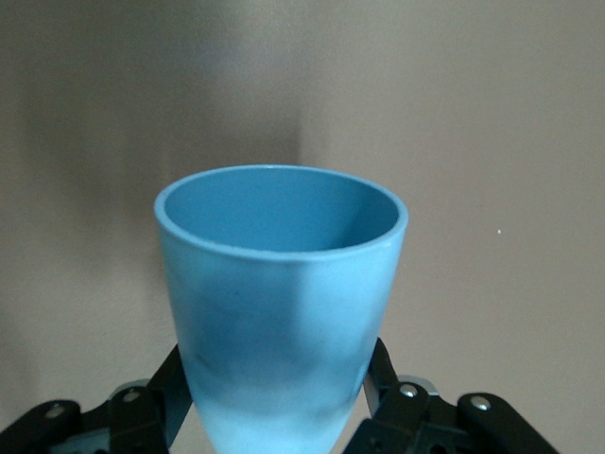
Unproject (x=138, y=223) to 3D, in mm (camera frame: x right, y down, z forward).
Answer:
(-88, -3, 194)

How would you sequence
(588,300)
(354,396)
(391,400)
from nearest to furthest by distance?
1. (391,400)
2. (354,396)
3. (588,300)

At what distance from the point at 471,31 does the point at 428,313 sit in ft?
0.591

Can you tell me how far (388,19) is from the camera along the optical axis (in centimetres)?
21.4

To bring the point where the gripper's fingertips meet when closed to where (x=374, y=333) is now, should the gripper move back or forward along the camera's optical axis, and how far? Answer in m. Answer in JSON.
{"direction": "back", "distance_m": 0.035}

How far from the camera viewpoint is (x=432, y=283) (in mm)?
240

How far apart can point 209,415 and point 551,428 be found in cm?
28.9

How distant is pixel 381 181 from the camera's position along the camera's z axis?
0.735 ft

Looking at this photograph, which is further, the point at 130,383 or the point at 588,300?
the point at 588,300

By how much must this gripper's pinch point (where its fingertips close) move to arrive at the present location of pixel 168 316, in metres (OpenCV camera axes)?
(-0.064, -0.012, 0.036)

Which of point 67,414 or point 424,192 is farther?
point 424,192

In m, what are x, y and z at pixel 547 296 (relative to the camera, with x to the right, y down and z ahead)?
(0.178, 0.050, 0.265)

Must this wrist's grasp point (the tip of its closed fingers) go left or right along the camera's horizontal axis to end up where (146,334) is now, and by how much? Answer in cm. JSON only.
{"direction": "left", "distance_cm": 7.5}

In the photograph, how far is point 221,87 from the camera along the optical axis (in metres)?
0.197

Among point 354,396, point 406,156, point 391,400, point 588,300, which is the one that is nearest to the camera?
point 391,400

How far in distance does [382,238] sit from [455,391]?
0.201 metres

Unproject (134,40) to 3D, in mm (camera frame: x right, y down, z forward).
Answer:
(-87, -96, 185)

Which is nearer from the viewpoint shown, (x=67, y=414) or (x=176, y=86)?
(x=67, y=414)

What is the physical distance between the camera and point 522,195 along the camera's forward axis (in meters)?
0.249

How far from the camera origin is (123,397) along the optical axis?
0.115 m

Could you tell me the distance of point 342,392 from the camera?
0.405 feet

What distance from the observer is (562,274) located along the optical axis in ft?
0.872

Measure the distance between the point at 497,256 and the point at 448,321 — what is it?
2.20 inches

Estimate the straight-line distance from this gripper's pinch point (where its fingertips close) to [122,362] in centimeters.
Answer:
9.3

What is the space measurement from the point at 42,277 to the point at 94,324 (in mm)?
35

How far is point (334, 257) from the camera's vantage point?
0.095 m

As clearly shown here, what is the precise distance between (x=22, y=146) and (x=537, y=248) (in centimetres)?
31.9
